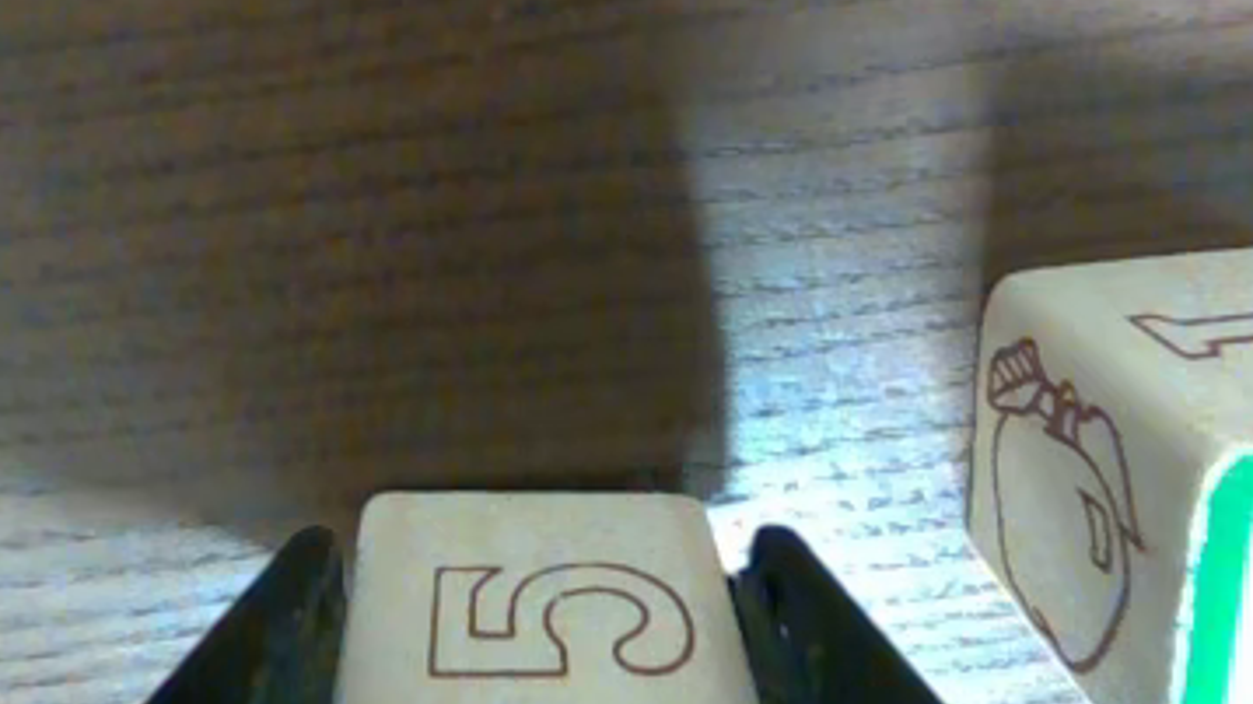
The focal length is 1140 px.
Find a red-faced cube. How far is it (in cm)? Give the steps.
Pixel: (540, 681)
Opposite edges: (341, 660), (743, 660)
Size in the image = 743 − 341 = 402 px
Real size ≈ 2.8 cm
Distance = focal length × real size ÷ size in the image = 1140 × 2.8 ÷ 402 = 7.9 cm
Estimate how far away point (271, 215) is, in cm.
9.2
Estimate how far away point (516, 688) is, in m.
0.076
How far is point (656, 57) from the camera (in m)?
0.091
